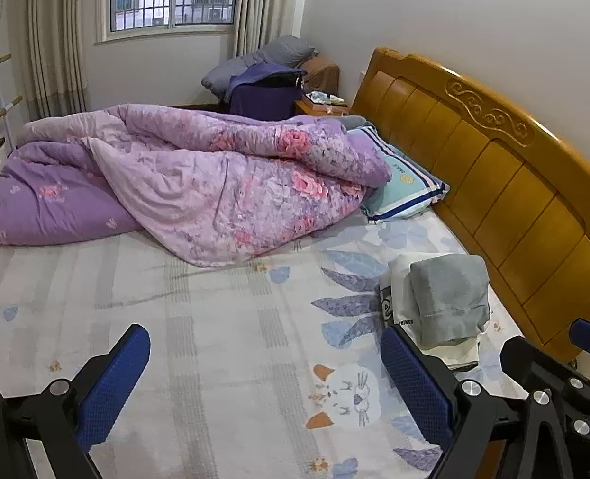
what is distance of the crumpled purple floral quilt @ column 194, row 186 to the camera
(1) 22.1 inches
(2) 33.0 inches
2
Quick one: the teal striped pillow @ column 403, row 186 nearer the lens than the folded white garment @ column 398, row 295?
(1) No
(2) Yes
1
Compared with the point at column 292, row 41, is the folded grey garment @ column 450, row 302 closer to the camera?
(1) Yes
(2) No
1
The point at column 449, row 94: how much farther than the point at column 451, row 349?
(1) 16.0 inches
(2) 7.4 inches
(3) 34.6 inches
1
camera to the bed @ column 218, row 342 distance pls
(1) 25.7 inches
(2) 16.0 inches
1
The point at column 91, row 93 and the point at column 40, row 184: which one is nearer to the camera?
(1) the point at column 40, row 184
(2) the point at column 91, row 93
1
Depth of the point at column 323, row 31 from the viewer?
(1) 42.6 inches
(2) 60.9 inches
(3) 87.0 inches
3
